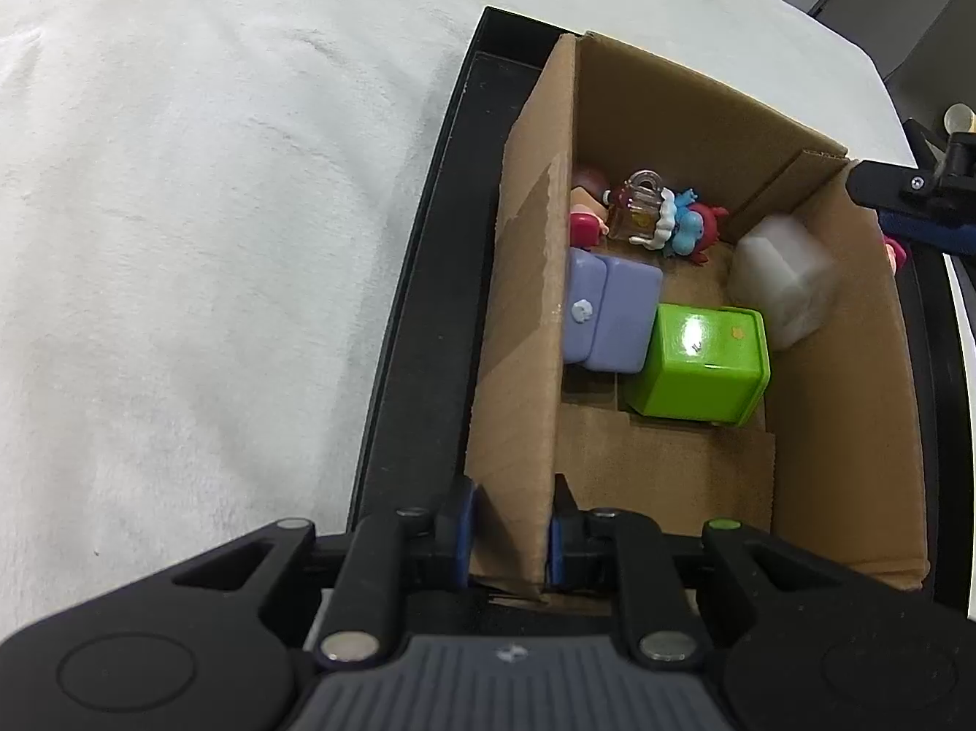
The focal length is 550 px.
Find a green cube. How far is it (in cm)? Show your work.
Location: (707, 366)
Endpoints: (692, 419), (703, 309)
Size in the image = sqrt((703 - 692)**2 + (419 - 309)**2) = 111 px
Actual size ~ 4.1 cm
Depth = focal length * actual size / size in the image = 550 * 4.1 / 111 = 20.3 cm
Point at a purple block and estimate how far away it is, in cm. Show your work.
Location: (631, 297)
Endpoints: (617, 372), (629, 260)
Size in the image = sqrt((629 - 617)**2 + (372 - 260)**2) = 113 px
Actual size ~ 3.8 cm
Depth = focal length * actual size / size in the image = 550 * 3.8 / 113 = 18.5 cm
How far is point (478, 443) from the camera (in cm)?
16.2
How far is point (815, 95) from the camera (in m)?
0.390
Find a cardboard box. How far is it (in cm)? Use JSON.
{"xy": [825, 465], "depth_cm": 18.3}
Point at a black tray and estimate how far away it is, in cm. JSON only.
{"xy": [424, 389], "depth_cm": 19.8}
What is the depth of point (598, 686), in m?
0.051
